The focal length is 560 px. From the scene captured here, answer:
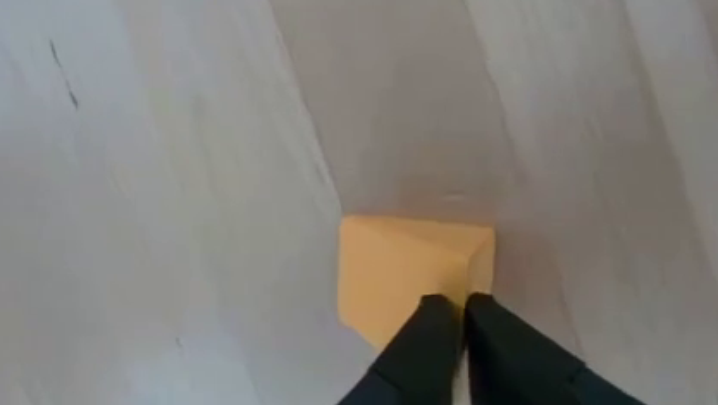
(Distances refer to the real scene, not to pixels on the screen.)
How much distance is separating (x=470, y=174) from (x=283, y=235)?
53mm

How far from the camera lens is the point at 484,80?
0.417ft

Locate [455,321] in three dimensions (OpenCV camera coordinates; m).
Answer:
(0.017, 0.021, 0.094)

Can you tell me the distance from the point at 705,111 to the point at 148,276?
0.499 ft

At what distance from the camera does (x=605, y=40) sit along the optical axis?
11.7 cm

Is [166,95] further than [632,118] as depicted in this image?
Yes

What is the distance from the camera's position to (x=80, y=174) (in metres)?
0.17

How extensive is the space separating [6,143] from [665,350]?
0.645 feet

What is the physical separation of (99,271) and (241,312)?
0.05 m

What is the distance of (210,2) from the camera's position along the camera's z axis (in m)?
0.15

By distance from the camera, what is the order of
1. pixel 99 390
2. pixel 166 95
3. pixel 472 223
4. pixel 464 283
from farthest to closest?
pixel 99 390, pixel 166 95, pixel 472 223, pixel 464 283

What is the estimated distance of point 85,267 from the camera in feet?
0.58

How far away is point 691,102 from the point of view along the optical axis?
0.11 meters

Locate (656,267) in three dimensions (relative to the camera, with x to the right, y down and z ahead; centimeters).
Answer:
(6.7, 1.5, 11.8)

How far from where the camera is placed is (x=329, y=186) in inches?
5.69

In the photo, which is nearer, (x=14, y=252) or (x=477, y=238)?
(x=477, y=238)

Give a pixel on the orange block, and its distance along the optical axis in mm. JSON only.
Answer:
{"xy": [407, 269], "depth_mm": 120}

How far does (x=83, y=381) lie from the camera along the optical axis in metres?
0.18
